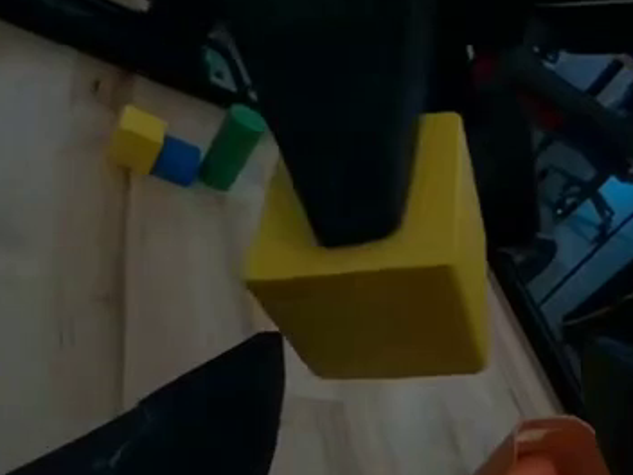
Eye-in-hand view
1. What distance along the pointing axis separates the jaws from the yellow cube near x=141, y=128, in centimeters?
about 31.5 centimeters
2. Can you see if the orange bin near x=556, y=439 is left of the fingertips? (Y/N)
N
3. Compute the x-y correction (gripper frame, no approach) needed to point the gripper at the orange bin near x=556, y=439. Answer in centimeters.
right: 11.1 centimeters, down: 21.2 centimeters
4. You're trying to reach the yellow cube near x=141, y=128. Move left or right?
left
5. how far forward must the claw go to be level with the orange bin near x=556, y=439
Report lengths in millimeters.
about 250 millimeters
